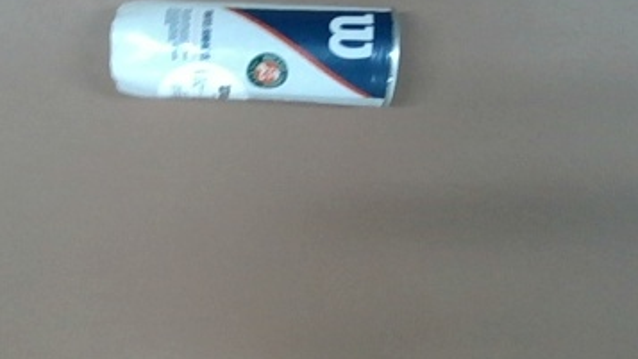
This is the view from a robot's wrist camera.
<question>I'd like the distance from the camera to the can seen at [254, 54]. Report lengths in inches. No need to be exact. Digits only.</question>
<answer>20</answer>
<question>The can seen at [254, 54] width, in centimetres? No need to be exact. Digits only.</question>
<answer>7</answer>
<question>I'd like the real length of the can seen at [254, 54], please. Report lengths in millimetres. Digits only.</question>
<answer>213</answer>
